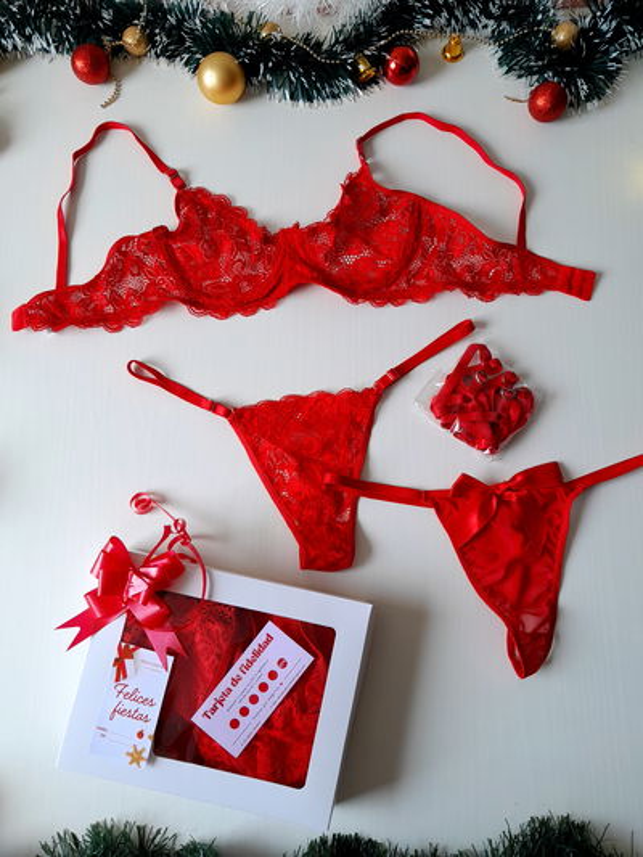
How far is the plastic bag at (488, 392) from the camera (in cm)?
64.1
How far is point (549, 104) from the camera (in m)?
0.674
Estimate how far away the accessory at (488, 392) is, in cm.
64.1
